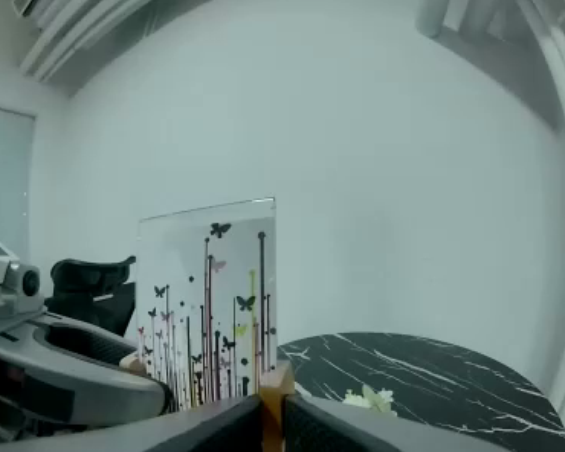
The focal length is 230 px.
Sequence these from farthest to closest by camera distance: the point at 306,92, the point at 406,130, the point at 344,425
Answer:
the point at 306,92 → the point at 406,130 → the point at 344,425

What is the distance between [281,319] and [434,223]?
698 millimetres

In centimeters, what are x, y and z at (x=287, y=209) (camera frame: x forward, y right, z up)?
(95.0, 2.2, 6.5)

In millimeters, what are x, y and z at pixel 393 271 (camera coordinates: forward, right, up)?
(786, 405, -150)

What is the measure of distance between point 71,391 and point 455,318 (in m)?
0.99

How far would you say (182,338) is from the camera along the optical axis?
115 mm

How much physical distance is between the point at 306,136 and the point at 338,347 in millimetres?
814

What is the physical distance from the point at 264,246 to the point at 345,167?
0.84 m

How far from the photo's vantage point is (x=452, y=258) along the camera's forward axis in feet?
2.35

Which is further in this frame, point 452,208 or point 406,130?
point 406,130

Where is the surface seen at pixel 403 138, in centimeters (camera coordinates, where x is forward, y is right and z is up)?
(82.5, 44.6, 34.4)

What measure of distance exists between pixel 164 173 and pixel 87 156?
1017 mm

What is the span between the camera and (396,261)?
787 millimetres

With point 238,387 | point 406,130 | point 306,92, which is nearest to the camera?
point 238,387

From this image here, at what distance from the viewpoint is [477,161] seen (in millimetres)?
723

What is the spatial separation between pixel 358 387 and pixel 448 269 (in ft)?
1.81

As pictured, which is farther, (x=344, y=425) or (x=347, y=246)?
(x=347, y=246)

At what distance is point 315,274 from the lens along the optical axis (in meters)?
0.88

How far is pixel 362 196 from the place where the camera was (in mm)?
857

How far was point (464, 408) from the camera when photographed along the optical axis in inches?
11.90

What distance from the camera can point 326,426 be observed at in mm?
63

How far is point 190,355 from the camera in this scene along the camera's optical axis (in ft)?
0.37

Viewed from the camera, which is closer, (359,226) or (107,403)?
(107,403)
